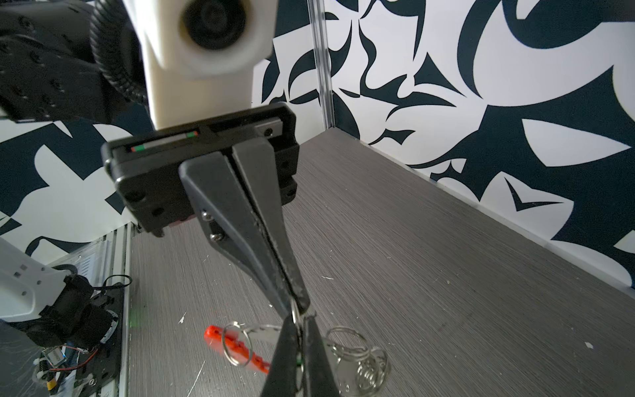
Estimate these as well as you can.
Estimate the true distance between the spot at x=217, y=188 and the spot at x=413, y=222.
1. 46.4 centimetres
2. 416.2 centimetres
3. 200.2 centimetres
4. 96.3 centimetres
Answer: 1
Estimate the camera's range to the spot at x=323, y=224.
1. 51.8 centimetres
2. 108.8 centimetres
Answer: 1
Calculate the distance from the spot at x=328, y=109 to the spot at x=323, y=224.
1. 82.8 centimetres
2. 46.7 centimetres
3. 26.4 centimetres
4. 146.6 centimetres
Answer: 2
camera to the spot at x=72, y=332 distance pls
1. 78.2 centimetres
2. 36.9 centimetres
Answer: 2
